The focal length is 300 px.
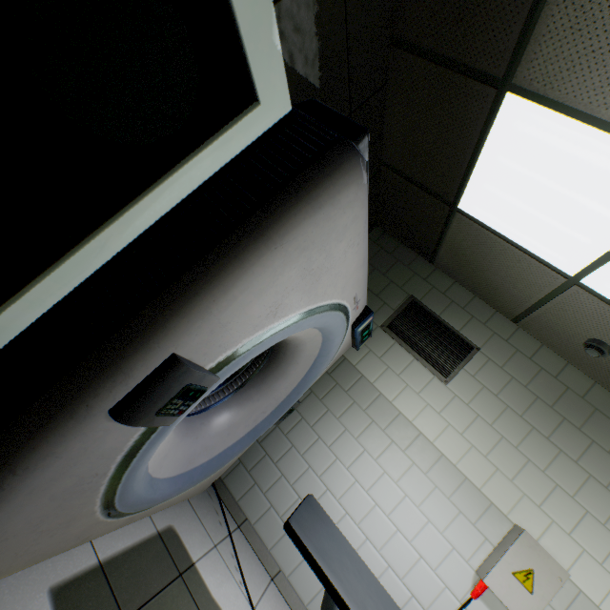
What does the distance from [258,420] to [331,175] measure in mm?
1957

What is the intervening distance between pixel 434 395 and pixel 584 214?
1.89m

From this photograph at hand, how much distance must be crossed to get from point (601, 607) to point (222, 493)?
10.3ft

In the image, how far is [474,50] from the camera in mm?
1626

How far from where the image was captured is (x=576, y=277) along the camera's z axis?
2162 mm

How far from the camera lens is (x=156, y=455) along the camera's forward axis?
4.89 ft

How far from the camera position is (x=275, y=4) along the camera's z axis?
1361mm

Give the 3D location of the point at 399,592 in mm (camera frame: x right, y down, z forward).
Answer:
(780, 2363, 2508)

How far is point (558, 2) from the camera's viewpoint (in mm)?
1271

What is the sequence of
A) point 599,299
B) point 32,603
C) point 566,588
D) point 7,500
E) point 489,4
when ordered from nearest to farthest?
point 7,500
point 32,603
point 489,4
point 599,299
point 566,588

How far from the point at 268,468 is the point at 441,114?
331 centimetres

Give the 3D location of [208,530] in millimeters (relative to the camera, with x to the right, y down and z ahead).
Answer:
(-790, 1842, 2492)

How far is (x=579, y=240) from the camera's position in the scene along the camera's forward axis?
1.94 m

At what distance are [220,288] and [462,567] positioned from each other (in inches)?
122

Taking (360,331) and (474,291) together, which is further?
(474,291)

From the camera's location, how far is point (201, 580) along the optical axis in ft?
6.75

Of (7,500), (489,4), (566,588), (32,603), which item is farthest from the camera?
(566,588)

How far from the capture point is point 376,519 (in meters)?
2.71

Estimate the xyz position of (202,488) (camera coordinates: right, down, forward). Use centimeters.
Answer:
(-85, 151, 252)

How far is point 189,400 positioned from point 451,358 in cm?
272

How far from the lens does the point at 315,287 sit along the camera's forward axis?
133cm

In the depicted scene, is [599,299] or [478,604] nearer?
[599,299]
